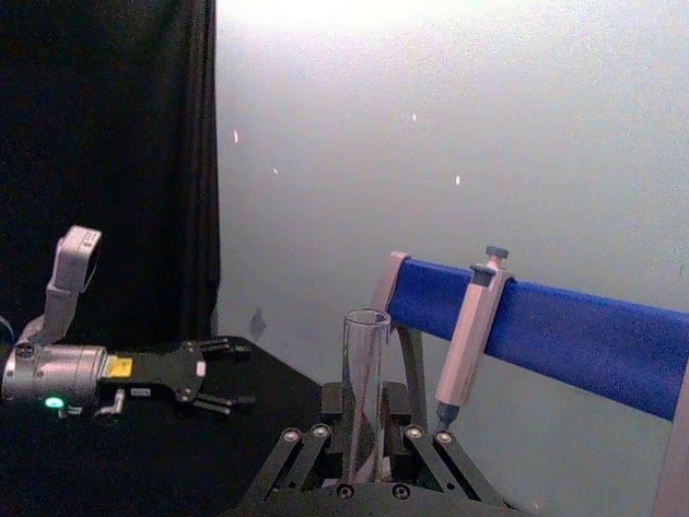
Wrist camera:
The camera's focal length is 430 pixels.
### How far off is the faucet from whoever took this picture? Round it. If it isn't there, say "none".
none

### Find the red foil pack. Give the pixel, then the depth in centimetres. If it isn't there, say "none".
none

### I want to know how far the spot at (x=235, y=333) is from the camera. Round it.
103 centimetres

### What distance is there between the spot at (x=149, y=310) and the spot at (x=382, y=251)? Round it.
68 centimetres

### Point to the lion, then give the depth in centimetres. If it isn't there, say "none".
none

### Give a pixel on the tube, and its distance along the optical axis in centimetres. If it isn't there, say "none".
(x=365, y=382), 14 centimetres

